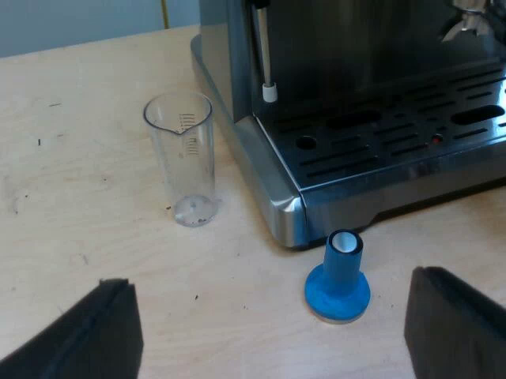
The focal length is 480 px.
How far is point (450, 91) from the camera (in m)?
0.48
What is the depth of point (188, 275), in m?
0.40
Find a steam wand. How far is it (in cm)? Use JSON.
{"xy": [266, 55], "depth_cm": 40.2}
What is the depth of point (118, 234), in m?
0.43
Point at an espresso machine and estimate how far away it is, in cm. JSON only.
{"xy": [379, 118], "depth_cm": 45.7}
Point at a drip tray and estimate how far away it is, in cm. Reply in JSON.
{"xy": [411, 134], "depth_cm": 43.3}
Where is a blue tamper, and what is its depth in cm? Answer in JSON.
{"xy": [338, 278], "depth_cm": 34.2}
